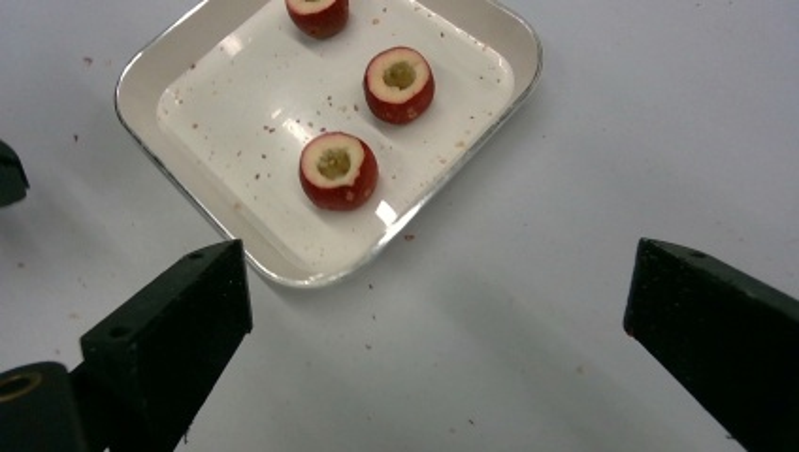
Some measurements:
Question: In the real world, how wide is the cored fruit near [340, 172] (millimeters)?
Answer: ~29 mm

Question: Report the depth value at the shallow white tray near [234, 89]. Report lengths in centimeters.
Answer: ~19.7 cm

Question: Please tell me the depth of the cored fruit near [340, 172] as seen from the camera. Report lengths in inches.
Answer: ~6.2 in

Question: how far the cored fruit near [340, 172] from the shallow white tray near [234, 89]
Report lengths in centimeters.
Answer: ~8.2 cm

